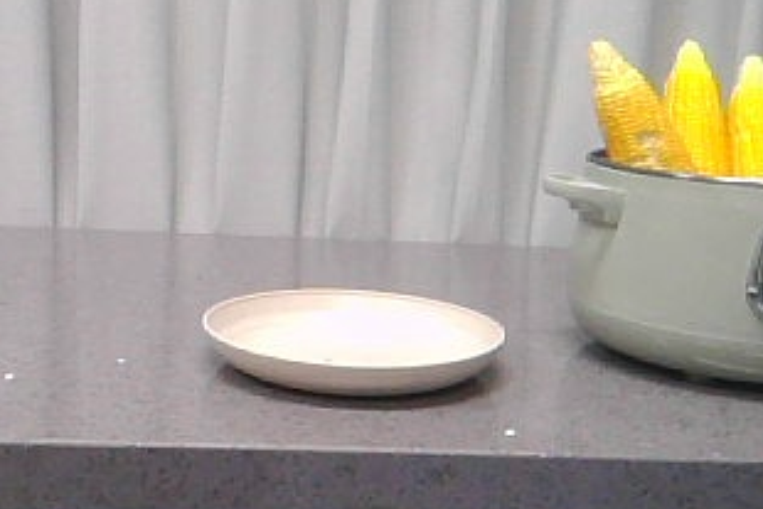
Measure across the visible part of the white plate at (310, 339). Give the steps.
True size ~ 18.4 cm
Edges: (207, 333), (497, 351)
Size in pixels = sqrt((497 - 207)**2 + (351 - 333)**2) = 291 px
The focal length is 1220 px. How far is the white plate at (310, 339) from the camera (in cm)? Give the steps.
Depth = focal length * true size / size in pixels = 1220 * 18.4 / 291 = 77.1 cm
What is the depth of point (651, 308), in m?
0.76
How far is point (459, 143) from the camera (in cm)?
123.1
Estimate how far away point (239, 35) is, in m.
1.19
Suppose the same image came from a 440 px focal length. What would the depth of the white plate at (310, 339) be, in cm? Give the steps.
Depth = focal length * true size / size in pixels = 440 * 18.4 / 291 = 27.8 cm
